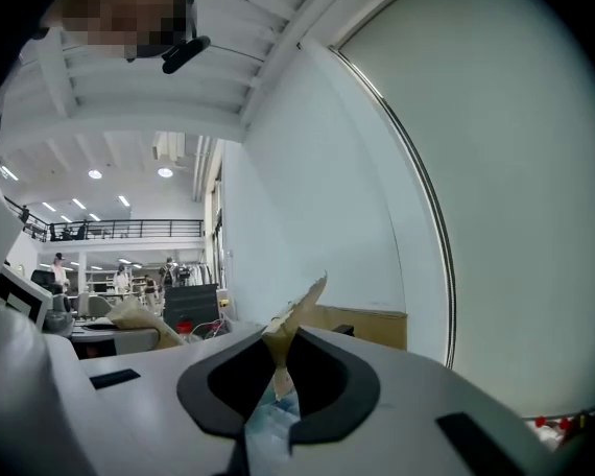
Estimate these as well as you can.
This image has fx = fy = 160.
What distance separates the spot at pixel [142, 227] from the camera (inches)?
Around 154.0 in.
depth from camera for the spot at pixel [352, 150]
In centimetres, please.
Somewhere near 53.4 cm.
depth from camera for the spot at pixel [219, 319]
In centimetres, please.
It's 117.8 cm away.
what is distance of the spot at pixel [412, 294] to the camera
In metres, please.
The spot at pixel [412, 294] sits about 0.347 m away.
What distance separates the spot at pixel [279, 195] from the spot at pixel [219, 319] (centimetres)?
Roughly 114.8 cm.
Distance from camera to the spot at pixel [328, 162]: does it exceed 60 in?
No
